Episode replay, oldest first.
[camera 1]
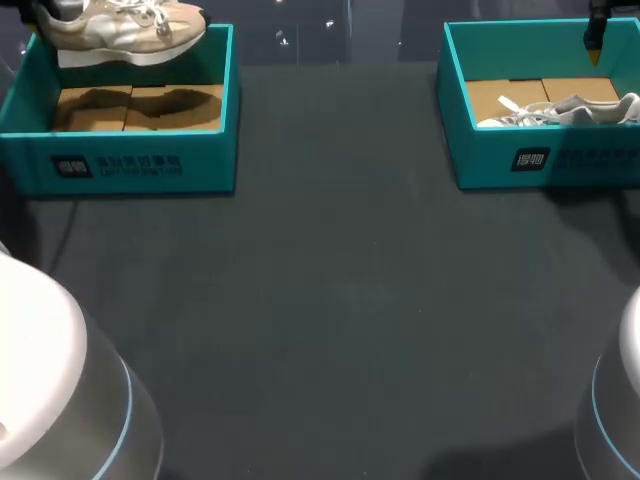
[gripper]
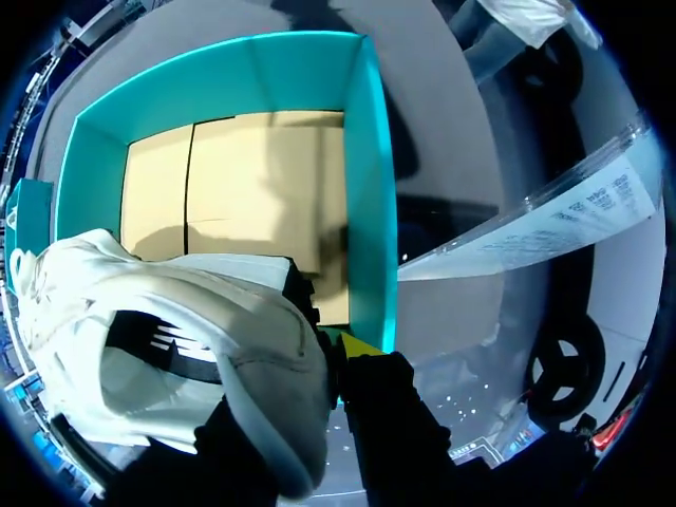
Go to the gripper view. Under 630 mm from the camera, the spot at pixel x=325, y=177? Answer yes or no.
yes

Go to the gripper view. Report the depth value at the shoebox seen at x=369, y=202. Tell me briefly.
Roughly 168 mm.

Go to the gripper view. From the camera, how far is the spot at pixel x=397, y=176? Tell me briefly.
275 mm, roughly.

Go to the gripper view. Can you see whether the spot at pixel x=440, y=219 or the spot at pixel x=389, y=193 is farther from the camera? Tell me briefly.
Probably the spot at pixel x=440, y=219.

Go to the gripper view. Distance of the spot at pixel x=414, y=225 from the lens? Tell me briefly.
Around 280 mm.

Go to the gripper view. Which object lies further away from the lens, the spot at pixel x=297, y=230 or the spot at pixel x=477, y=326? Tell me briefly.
The spot at pixel x=477, y=326 is further.

